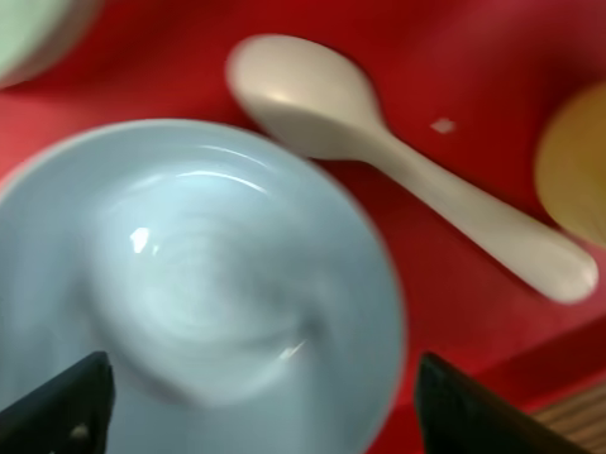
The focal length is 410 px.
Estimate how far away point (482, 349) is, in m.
0.17
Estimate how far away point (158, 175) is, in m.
0.13
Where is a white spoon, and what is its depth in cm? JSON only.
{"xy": [301, 89], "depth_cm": 13.0}
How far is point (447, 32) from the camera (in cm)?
13.9
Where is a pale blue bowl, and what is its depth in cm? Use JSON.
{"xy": [167, 247], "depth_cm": 14.3}
